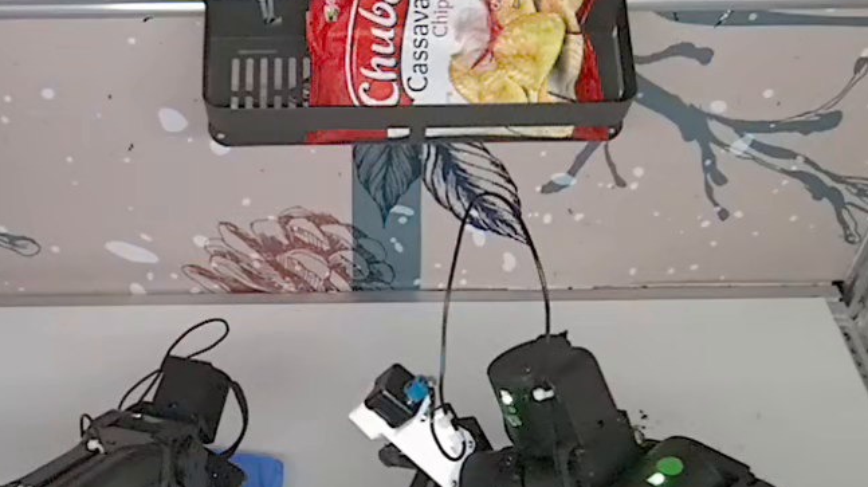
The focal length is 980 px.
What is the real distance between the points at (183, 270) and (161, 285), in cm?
3.8
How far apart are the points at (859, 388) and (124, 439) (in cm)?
88.1
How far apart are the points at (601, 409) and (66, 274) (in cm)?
83.9
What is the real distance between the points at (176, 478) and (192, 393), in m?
0.10
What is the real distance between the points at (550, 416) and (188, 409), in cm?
33.0
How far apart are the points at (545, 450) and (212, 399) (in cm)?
33.0
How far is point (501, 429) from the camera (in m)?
1.10
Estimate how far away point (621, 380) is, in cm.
114.6
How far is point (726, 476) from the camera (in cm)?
58.7
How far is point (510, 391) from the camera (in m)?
0.61
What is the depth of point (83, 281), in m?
1.26
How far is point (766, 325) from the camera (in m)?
1.22
